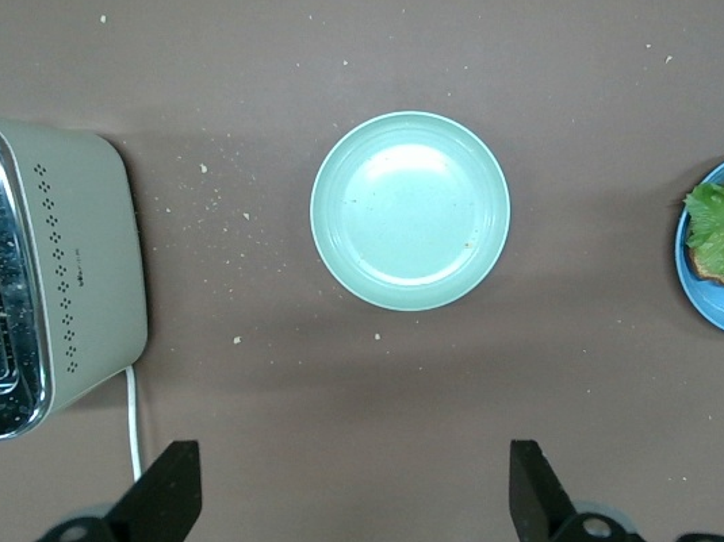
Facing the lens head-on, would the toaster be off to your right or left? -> right
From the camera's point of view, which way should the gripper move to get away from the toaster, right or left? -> right
